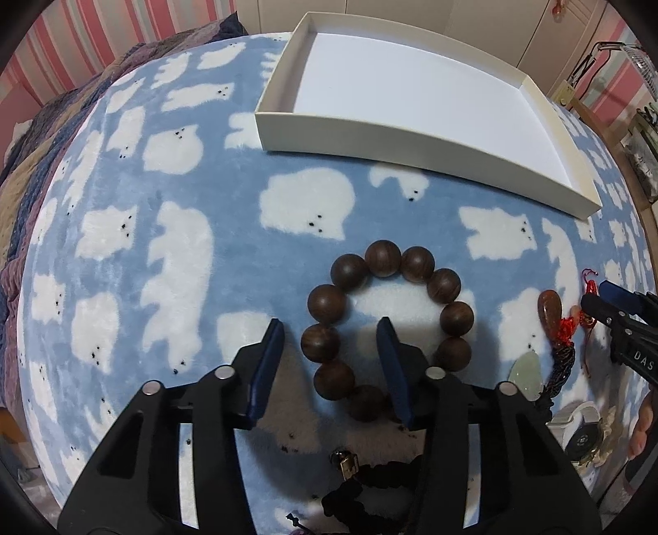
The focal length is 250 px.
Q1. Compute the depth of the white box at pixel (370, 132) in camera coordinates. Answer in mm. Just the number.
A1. 135

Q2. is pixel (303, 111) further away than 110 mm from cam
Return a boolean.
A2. True

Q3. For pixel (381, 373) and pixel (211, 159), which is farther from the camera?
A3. pixel (211, 159)

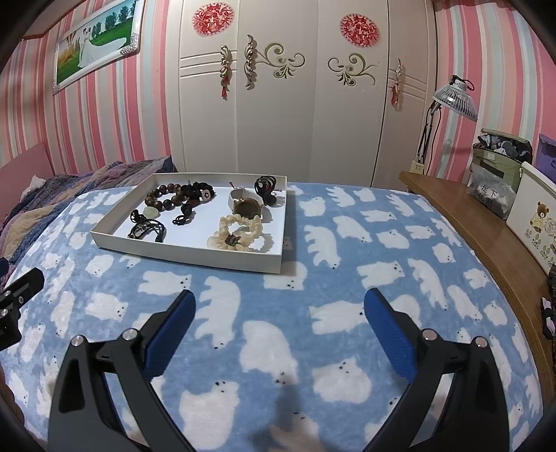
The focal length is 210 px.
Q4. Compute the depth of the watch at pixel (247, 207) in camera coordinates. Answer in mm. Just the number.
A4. 346

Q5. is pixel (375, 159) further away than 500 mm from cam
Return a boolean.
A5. True

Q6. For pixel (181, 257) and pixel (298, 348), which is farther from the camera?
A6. pixel (181, 257)

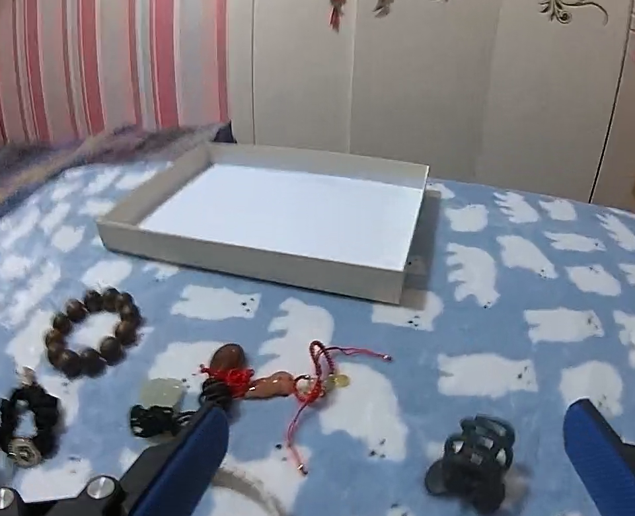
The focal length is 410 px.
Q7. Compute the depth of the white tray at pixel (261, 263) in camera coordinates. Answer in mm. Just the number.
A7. 354

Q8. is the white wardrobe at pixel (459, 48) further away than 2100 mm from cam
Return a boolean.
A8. False

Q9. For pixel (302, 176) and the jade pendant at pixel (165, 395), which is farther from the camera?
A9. pixel (302, 176)

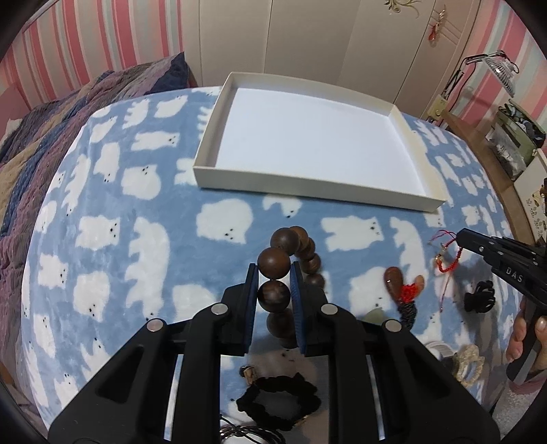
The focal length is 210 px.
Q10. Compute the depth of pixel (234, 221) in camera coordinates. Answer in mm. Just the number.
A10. 213

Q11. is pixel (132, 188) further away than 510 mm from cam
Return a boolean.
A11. False

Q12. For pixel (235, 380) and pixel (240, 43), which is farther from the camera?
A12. pixel (240, 43)

